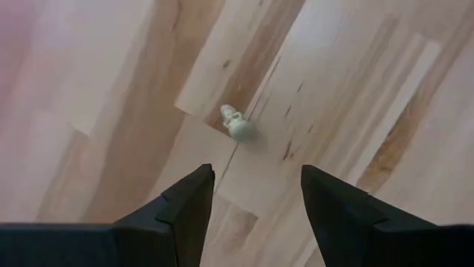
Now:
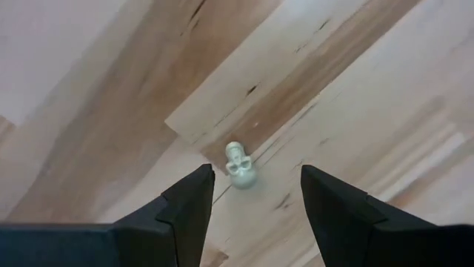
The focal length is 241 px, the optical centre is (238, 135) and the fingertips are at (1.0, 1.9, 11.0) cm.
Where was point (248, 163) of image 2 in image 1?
[239, 116]
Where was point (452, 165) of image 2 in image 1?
[444, 75]
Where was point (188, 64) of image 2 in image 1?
[178, 64]
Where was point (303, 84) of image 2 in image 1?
[263, 48]
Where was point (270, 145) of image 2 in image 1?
[256, 101]
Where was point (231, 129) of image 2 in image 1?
[221, 96]
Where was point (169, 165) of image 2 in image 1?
[185, 138]
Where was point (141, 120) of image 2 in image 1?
[159, 109]
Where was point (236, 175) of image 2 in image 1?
[230, 126]
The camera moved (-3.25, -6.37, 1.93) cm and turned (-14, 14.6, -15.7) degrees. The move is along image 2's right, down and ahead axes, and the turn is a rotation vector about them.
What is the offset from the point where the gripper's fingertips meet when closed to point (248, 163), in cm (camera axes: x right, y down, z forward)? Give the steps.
Same point in image 1: (239, 116)
Lens distortion: small
Corrected for the turn = (239, 116) rotated by (14, -14.6, 15.7) degrees = (189, 45)
Shift in y = 45 − 163 = -118 px
Pixels from centre = 45 − 135 = -90 px
Depth = (focal length × move down − pixels from centre × move ahead) ÷ shift = (241 × (-6.37) − (-90) × 1.93) ÷ (-118) = (-1535.17 − (-173.7)) ÷ (-118) = -1361.47 ÷ (-118) = 11.5 cm
Right of the camera = (x − centre x) × depth ÷ focal length = (248 − 238) × 11.5 ÷ 241 = 0.5 cm
Down from the camera = (y − centre y) × depth ÷ focal length = (163 − 135) × 11.5 ÷ 241 = 1.3 cm
From the fingertips = (right, down, depth) − fingertips = (0.5, 1.3, 11.5) − (1.0, 1.9, 11.0) = (-0.5, -0.6, 0.5) cm
Would the fingertips close on that exact spot? maybe
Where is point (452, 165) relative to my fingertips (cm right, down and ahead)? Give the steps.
Same point in image 1: (444, 75)
Lens distortion: small
Corrected for the turn = (444, 75) rotated by (14, -14.6, 15.7) degrees = (378, 70)
Shift in y = 70 − 165 = -95 px
Pixels from centre = 70 − 135 = -65 px
Depth = (focal length × move down − pixels from centre × move ahead) ÷ shift = (241 × (-6.37) − (-65) × 1.93) ÷ (-95) = (-1535.17 − (-125.45)) ÷ (-95) = -1409.72 ÷ (-95) = 14.8 cm
Right of the camera ≈ 13.4 cm
Down from the camera ≈ 1.9 cm
From the fingertips = (right, down, depth) − fingertips = (13.4, 1.9, 14.8) − (1.0, 1.9, 11.0) = (12.4, 0.0, 3.8) cm
Would the fingertips close on that exact spot? no
